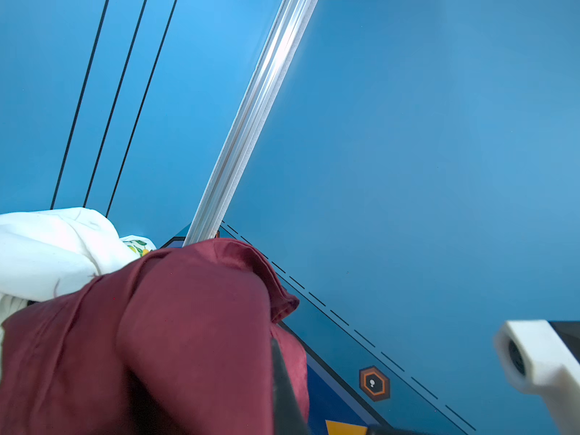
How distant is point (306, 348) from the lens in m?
0.440

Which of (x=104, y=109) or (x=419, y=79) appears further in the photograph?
(x=419, y=79)

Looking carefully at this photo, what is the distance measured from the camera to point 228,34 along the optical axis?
0.397 m

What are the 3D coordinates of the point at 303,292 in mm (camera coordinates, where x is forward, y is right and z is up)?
(448, 21, -126)

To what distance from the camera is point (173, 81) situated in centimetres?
36.0

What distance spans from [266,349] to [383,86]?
16.83 inches

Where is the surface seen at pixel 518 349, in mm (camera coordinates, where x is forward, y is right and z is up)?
(163, 136, -74)

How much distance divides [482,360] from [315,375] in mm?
237

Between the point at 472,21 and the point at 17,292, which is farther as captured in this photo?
the point at 472,21

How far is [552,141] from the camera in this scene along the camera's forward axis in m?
0.318

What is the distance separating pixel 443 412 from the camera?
1.155 feet

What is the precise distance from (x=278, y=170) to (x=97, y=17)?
0.326m

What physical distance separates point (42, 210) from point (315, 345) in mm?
456

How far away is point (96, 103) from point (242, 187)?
284mm

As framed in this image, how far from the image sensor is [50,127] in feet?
0.869

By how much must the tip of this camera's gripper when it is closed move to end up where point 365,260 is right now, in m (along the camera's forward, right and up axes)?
(0.309, 0.128, -0.015)

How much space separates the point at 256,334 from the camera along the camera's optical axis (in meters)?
0.080

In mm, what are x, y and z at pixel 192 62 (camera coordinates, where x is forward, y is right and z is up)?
(369, -155, 231)

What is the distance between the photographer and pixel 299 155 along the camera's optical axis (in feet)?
1.515

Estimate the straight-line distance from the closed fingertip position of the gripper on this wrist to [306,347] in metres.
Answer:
0.387

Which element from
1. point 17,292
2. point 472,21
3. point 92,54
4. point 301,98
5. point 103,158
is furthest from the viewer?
point 301,98

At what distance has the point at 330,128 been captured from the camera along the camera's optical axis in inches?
17.21

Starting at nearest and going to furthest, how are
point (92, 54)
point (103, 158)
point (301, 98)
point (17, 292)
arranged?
point (17, 292)
point (92, 54)
point (103, 158)
point (301, 98)

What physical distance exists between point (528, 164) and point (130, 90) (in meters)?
0.520

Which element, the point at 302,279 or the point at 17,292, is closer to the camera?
the point at 17,292

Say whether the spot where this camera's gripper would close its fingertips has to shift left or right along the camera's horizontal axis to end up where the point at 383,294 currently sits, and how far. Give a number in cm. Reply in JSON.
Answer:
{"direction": "right", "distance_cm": 15.1}

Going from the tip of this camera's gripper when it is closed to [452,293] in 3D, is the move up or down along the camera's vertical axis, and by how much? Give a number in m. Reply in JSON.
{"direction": "down", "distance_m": 0.045}
